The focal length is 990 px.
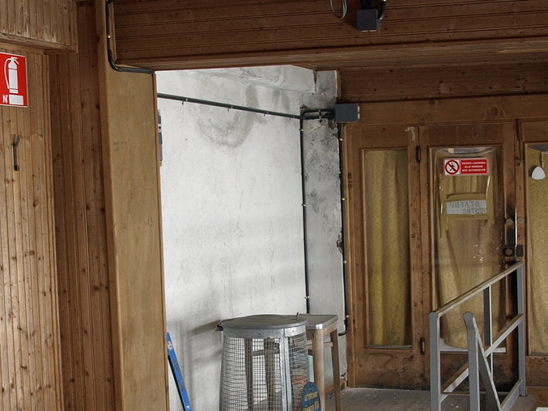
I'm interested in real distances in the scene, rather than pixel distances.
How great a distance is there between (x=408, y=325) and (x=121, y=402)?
3724 millimetres

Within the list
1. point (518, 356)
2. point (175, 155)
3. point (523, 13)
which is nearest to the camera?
point (523, 13)

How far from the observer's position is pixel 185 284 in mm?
6418

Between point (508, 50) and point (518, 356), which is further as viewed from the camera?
point (518, 356)

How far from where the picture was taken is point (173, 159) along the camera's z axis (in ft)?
20.7

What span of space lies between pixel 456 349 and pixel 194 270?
2.39m

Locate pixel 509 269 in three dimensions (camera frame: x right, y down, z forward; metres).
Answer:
(1.62, 0.44, 6.86)

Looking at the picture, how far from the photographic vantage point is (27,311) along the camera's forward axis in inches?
191

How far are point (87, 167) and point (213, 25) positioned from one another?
95cm

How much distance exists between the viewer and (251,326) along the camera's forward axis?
5763 mm

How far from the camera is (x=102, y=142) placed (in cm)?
500

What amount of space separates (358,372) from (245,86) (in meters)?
2.66

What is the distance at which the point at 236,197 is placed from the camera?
7185 mm

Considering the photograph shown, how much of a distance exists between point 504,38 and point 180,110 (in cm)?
252

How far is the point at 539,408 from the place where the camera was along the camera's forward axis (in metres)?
7.74

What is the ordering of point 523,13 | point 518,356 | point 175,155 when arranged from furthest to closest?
point 518,356, point 175,155, point 523,13

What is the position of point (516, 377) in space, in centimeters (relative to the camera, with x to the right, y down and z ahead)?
(190, 136, 784)

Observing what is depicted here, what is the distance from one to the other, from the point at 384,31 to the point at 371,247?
3.86 m

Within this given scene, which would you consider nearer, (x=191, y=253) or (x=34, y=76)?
(x=34, y=76)

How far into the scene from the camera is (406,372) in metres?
8.25

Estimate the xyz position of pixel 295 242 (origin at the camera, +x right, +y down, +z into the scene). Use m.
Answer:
(0.17, 0.31, 8.32)

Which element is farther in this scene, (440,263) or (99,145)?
(440,263)

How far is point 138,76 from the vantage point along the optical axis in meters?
5.30
